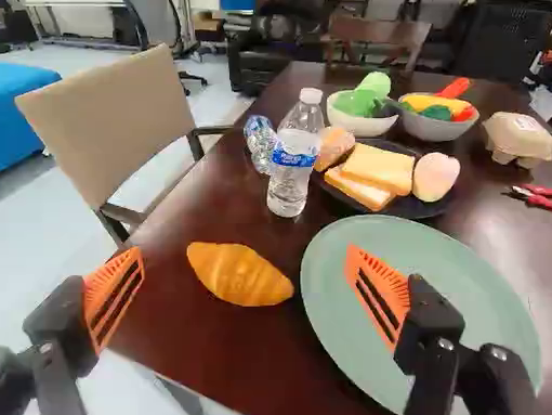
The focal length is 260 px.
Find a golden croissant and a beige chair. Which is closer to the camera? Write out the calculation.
Golden croissant: pixel (239, 274), depth: about 30.0 cm
Beige chair: pixel (109, 107), depth: about 68.4 cm
Depths: 30.0 < 68.4
Closer to the camera: golden croissant
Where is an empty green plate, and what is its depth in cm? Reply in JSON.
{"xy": [353, 324], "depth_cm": 29.3}
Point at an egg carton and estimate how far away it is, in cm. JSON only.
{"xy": [521, 140], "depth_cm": 50.1}
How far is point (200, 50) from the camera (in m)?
3.80
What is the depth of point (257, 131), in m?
0.54
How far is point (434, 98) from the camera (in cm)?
60.8
